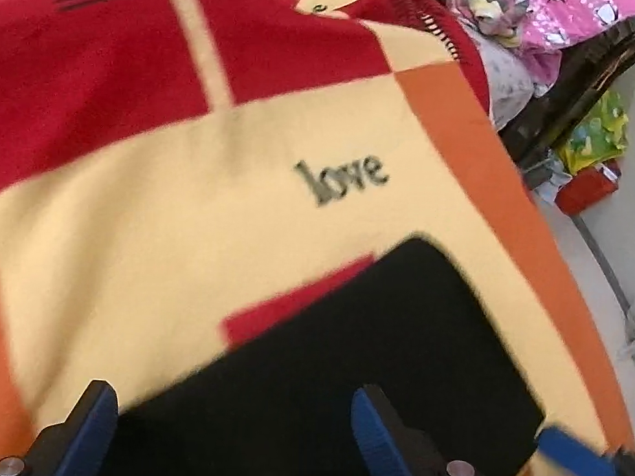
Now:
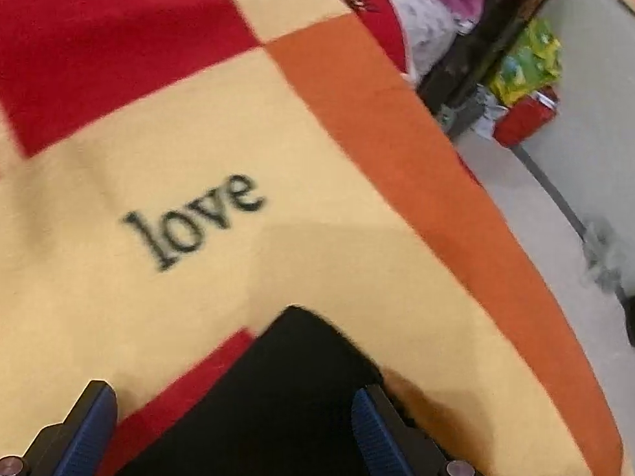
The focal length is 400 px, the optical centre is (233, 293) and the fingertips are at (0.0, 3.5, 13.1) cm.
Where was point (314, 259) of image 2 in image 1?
[418, 225]
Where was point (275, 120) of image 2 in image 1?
[399, 126]
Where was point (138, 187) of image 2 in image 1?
[308, 146]
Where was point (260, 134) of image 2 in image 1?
[388, 133]
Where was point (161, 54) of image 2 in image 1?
[328, 60]
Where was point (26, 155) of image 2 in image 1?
[235, 102]
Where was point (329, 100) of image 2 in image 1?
[435, 122]
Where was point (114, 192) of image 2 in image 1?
[291, 144]
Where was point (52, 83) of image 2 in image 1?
[258, 59]
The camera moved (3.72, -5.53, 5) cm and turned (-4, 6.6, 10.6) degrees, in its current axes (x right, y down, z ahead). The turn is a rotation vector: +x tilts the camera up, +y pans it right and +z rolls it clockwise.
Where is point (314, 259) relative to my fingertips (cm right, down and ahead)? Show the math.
Same point in image 1: (418, 225)
Lens distortion: too large to triangulate
Depth by eye ≈ 16.0 cm
Right of the camera = (x - centre x) · depth / focal length = (314 - 233) · 16.0 / 400 = 3.2 cm
Down from the camera = (y - centre y) · depth / focal length = (259 - 293) · 16.0 / 400 = -1.4 cm
Offset = (right, down, depth) - fingertips = (3.2, -1.4, 16.0) - (0.0, 3.5, 13.1) = (3.2, -4.9, 2.9) cm
Between the fingers? no
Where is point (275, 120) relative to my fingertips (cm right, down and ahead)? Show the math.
Same point in image 1: (399, 126)
Lens distortion: too large to triangulate
Depth by eye ≈ 17.2 cm
Right of the camera ≈ 1.9 cm
Down from the camera ≈ -8.0 cm
Offset = (right, down, depth) - fingertips = (1.9, -8.0, 17.2) - (0.0, 3.5, 13.1) = (1.9, -11.5, 4.1) cm
Between the fingers? no
